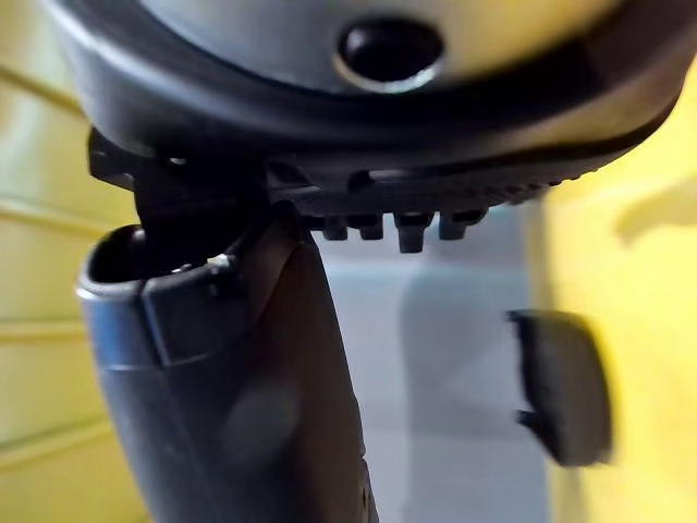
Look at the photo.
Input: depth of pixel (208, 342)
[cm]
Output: About 5.2 centimeters.
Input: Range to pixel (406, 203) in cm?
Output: About 8.0 centimeters.
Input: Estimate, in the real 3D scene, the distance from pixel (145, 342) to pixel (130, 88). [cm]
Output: About 3.9 centimeters.
